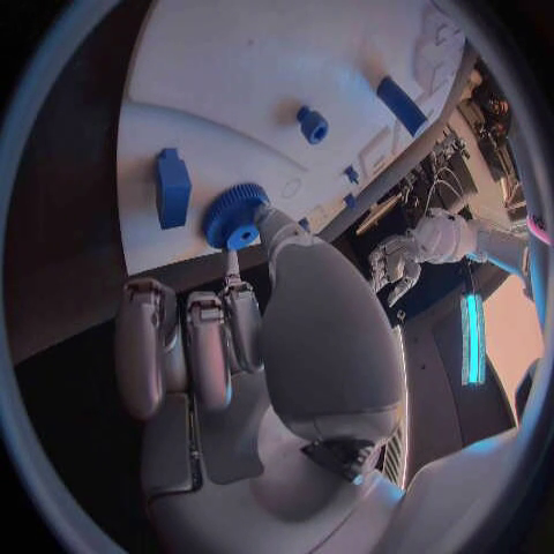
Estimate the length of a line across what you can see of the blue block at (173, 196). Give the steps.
True size ≈ 3.2 cm
Endpoints: (170, 148), (176, 227)
Size in pixels = √((176 − 170)² + (227 − 148)²) = 79 px
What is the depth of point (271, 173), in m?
0.115
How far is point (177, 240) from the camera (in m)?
0.111
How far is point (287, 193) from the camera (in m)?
0.154
